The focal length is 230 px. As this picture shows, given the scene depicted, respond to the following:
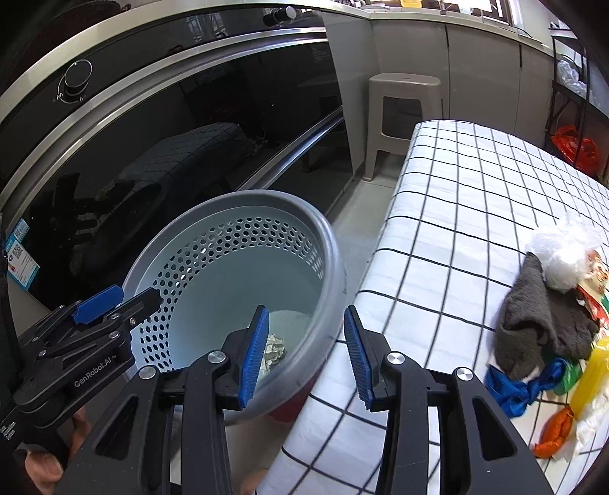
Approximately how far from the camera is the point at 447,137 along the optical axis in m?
0.319

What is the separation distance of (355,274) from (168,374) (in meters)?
0.666

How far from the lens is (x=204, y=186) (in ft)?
1.203

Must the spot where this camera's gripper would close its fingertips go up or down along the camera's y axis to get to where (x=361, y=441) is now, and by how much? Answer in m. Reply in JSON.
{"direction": "down", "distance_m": 0.081}

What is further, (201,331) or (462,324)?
(201,331)

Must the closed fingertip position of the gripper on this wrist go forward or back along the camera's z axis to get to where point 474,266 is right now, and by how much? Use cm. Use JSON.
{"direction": "forward", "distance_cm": 4.1}

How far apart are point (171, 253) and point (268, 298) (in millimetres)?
189

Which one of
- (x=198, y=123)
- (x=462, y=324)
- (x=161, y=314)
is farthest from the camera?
(x=198, y=123)

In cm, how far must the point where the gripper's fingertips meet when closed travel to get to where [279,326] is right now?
30.1

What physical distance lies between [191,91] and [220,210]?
214 millimetres

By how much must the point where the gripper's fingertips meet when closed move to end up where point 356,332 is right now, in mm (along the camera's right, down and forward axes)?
(21, -5, -32)

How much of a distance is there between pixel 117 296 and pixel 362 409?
22.1 centimetres

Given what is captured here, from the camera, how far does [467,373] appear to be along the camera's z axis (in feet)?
0.204

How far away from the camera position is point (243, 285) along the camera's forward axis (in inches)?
14.86

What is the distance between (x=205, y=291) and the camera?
1.125 feet

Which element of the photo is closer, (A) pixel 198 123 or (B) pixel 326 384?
(B) pixel 326 384

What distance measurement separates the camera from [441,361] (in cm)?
13.4

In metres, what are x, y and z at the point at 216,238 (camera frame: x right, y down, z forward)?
(-0.129, -0.031, 0.319)

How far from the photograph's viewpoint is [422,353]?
14.2 centimetres

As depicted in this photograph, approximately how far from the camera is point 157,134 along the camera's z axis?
25.4 centimetres

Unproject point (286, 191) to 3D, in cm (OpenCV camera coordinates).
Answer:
(-4.9, -16.9, 56.2)

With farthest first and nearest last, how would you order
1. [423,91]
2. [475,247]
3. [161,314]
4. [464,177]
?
[423,91]
[161,314]
[464,177]
[475,247]

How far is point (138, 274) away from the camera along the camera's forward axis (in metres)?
0.244

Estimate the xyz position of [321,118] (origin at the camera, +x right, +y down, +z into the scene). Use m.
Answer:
(0.045, -0.405, 0.583)

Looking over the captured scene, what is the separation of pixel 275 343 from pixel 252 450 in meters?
0.311

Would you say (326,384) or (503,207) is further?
(503,207)

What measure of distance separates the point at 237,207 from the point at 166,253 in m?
0.117
